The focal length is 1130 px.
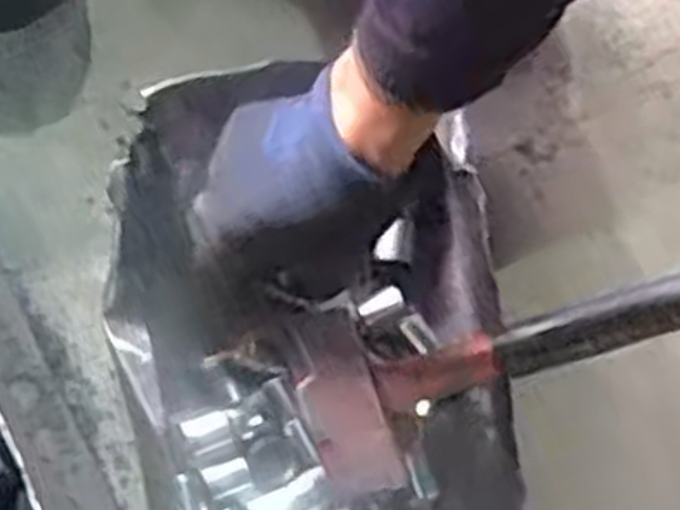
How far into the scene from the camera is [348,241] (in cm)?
58.0

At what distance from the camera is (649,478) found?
28.00 inches

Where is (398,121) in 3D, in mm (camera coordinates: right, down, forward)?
(25, -59, 515)

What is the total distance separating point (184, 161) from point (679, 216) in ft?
1.010

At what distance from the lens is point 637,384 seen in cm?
72.4

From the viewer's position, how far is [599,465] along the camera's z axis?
0.714m

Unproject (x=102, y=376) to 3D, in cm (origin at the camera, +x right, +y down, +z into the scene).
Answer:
(-13.7, 7.0, 64.5)

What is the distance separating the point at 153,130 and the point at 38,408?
17.0cm

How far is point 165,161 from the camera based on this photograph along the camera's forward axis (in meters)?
0.635

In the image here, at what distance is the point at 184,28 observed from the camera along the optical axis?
69.2 cm

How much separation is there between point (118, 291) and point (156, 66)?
15.7 cm

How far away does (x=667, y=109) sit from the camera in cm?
75.1

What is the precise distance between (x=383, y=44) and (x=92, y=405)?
28.2cm

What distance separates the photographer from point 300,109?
1.846 feet

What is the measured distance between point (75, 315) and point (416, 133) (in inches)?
9.58

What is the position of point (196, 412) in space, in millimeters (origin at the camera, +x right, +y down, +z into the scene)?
(-80, 87, 625)

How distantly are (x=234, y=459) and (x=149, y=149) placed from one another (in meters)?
0.178

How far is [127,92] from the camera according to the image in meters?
0.686
